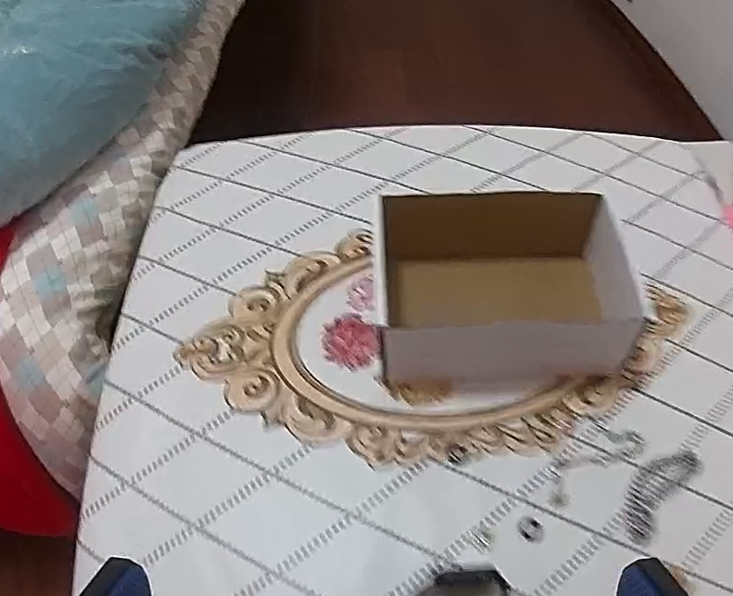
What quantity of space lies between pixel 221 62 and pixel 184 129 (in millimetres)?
1036

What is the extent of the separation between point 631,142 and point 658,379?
0.294m

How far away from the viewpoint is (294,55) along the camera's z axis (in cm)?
154.6

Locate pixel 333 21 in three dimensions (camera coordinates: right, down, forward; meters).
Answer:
(-0.109, -0.893, 1.676)

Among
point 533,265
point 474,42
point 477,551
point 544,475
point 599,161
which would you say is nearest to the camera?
point 477,551

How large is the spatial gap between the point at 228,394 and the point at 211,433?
3.2 centimetres

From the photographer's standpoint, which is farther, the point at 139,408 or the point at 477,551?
the point at 139,408

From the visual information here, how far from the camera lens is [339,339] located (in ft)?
1.373

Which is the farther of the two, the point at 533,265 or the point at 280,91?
the point at 280,91

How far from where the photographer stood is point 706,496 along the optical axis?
12.77 inches

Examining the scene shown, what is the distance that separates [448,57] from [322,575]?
1.482m

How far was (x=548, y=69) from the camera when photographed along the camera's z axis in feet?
4.775

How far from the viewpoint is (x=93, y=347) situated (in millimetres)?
460

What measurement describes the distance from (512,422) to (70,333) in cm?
36.6

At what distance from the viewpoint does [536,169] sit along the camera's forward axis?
0.524 m

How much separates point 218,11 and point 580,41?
1.192m

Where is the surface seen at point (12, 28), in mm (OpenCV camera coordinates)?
(-401, -330, 512)

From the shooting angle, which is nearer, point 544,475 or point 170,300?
point 544,475

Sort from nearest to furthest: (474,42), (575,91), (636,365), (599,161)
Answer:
1. (636,365)
2. (599,161)
3. (575,91)
4. (474,42)

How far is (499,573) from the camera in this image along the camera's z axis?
301 mm

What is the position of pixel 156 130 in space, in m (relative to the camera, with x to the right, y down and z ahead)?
(-0.244, -0.204, 0.619)

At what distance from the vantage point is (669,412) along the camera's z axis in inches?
14.37

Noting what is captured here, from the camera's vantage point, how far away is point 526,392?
382mm
